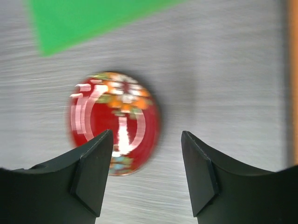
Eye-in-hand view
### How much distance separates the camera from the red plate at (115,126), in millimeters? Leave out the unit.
283

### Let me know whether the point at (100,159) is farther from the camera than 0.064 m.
Yes.

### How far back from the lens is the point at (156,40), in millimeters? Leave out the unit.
253

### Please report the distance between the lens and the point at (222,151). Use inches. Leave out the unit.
9.5

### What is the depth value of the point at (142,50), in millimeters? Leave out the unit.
261

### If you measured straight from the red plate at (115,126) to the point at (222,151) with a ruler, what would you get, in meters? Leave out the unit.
0.158

